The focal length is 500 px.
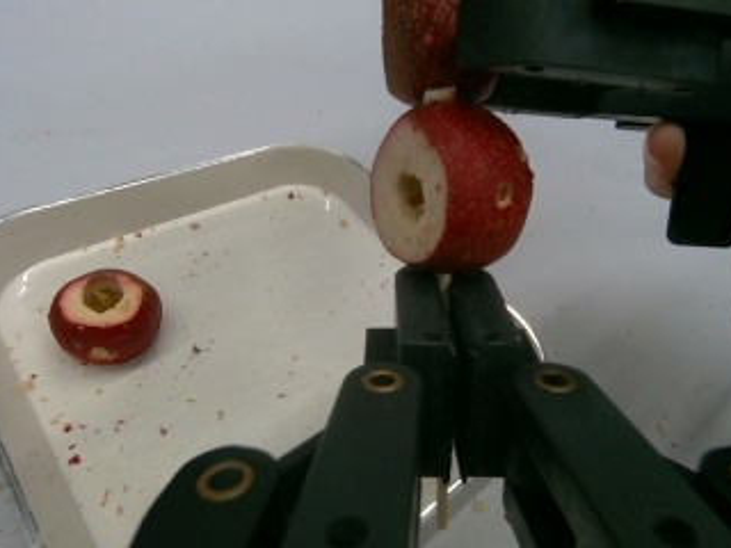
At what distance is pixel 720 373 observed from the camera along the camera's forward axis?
0.21m

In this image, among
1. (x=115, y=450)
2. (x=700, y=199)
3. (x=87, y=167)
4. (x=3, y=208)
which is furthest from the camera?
(x=87, y=167)

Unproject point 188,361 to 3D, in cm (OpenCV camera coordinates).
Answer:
(-5.6, 2.8, 15.8)

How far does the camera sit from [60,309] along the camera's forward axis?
0.14m

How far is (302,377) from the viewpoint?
16.3 cm

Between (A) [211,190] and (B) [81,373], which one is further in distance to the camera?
(A) [211,190]

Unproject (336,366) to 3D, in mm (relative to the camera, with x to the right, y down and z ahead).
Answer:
(-9, 31, 168)

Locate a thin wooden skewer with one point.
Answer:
(442, 503)

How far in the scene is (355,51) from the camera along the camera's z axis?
13.29 inches

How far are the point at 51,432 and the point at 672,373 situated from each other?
0.736ft

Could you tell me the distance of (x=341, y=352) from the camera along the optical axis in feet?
0.56

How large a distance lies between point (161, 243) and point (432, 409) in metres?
0.15

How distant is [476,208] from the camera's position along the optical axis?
0.233ft

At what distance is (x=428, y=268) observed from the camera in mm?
84

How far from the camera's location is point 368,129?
276mm

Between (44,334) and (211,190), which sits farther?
(211,190)

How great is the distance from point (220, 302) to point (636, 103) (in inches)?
5.50
